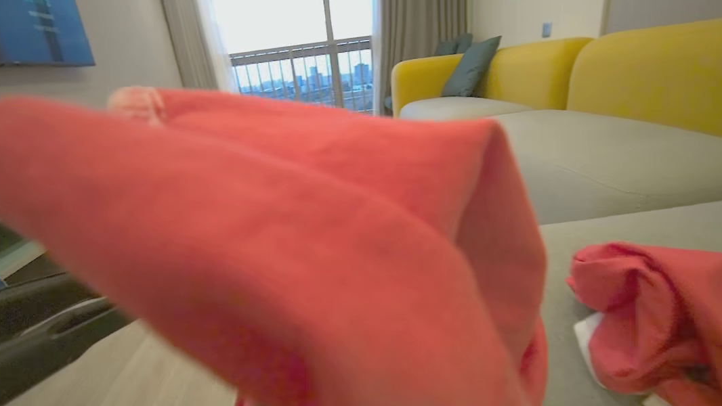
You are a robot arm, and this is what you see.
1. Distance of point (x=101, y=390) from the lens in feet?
2.6
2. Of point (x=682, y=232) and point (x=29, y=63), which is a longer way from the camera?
point (x=29, y=63)
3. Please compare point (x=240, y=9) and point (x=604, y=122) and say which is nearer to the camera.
point (x=604, y=122)
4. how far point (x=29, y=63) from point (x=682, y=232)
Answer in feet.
8.0
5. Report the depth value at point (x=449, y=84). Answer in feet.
9.5
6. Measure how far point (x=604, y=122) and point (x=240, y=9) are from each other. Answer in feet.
12.2
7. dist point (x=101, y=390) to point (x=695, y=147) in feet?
5.3
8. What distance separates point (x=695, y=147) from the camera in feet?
2.9
